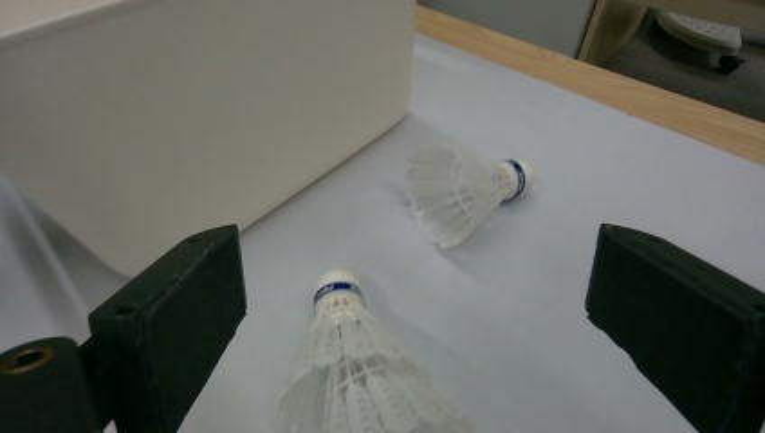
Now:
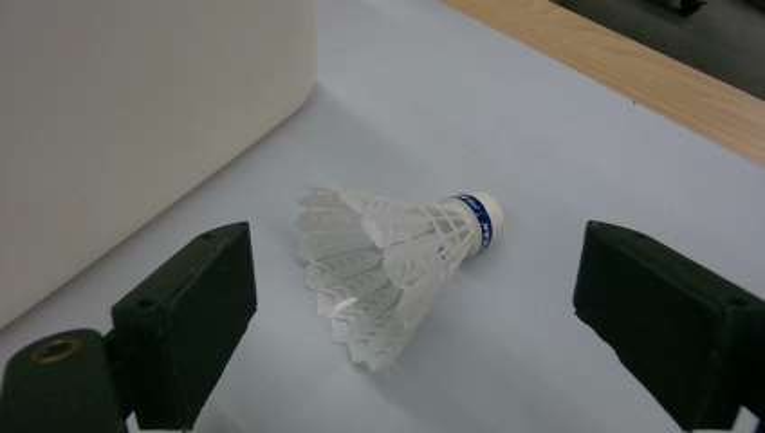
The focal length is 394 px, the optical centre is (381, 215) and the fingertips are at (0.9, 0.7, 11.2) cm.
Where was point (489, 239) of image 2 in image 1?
[522, 188]
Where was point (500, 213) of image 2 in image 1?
[531, 173]
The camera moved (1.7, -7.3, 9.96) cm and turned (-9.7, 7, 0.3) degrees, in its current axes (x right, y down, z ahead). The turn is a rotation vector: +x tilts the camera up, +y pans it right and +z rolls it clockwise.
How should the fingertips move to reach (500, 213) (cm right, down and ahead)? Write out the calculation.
Match in image 1: (531, 173)
Lens distortion: small
With the camera's turn undone = (531, 173) rotated by (9.7, -7, -0.3) degrees = (481, 106)
Disparity in y = 106 − 213 = -107 px
Pixels from centre = 106 − 215 = -109 px
Depth = (focal length × move down − pixels from centre × move ahead) ÷ disparity = (394 × (-7.3) − (-109) × 9.96) ÷ (-107) = (-2876.2 − (-1085.64)) ÷ (-107) = -1790.56 ÷ (-107) = 16.7 cm
Right of the camera = (x − centre x) × depth ÷ focal length = (500 − 381) × 16.7 ÷ 394 = 5.0 cm
Down from the camera = (y − centre y) × depth ÷ focal length = (213 − 215) × 16.7 ÷ 394 = -0.1 cm
From the fingertips = (right, down, depth) − fingertips = (5.0, -0.1, 16.7) − (0.9, 0.7, 11.2) = (4.1, -0.8, 5.5) cm
Between the fingers? no
